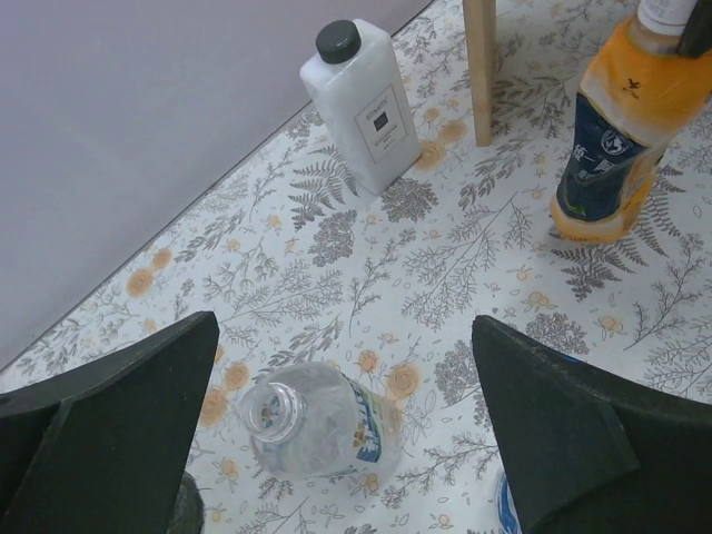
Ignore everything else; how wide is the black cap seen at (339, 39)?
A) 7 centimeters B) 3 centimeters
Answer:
B) 3 centimeters
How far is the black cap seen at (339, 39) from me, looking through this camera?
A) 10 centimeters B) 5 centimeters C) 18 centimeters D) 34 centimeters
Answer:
D) 34 centimeters
